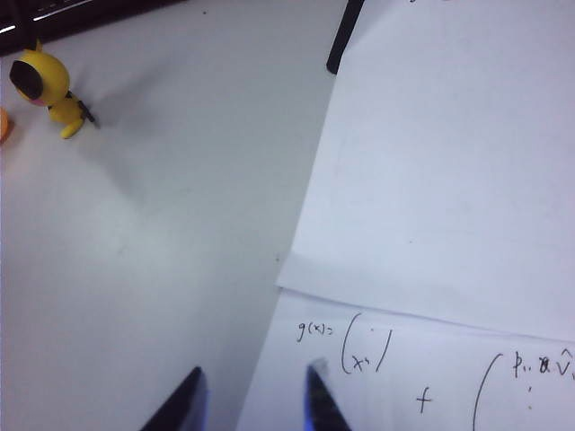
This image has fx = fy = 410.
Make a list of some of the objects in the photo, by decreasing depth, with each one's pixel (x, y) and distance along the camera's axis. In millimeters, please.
orange round object: [4, 116]; 275 mm
yellow toy figurine: [41, 79]; 233 mm
white paper sheet: [442, 184]; 181 mm
white paper sheet: [386, 372]; 144 mm

